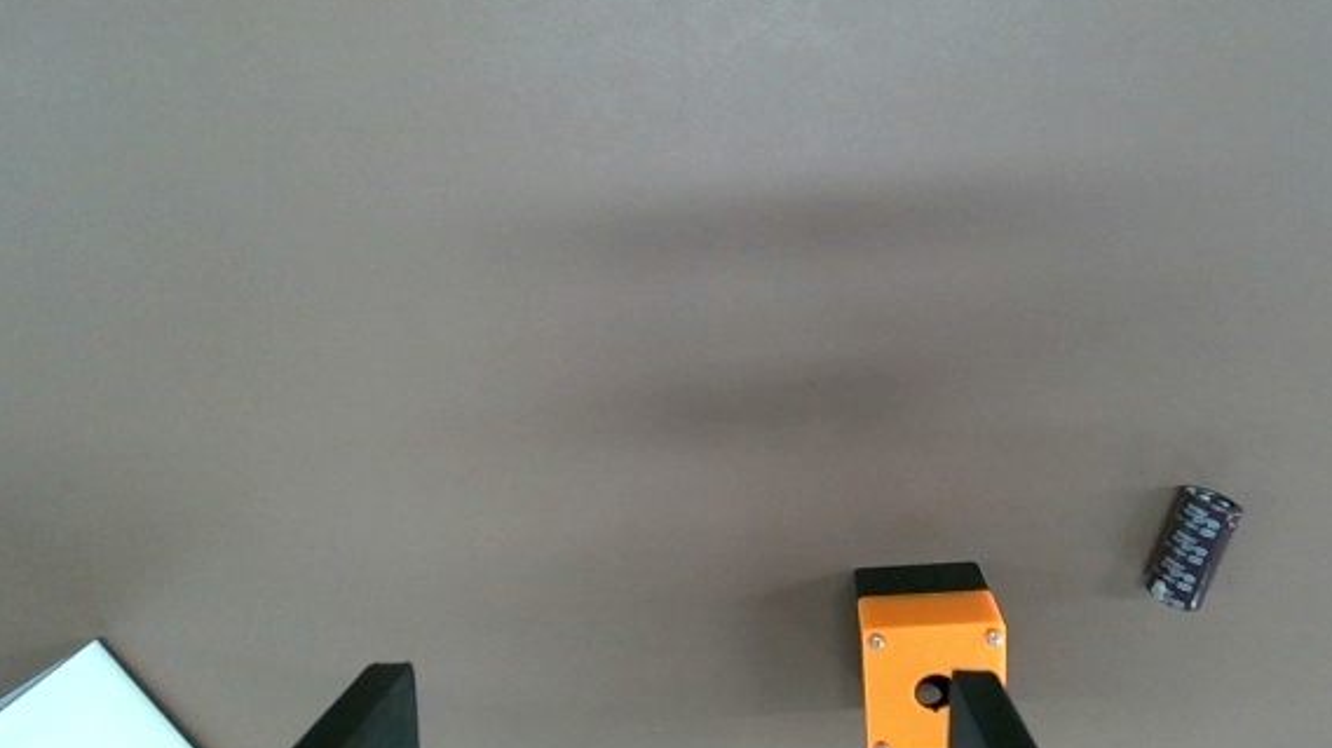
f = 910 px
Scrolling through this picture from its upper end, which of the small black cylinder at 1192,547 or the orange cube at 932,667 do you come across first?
the small black cylinder
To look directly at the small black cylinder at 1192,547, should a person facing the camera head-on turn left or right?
left
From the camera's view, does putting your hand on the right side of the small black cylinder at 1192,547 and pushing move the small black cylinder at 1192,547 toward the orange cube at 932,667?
yes
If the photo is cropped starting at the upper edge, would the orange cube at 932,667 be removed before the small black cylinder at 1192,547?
no
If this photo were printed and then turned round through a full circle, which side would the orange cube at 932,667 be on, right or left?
right
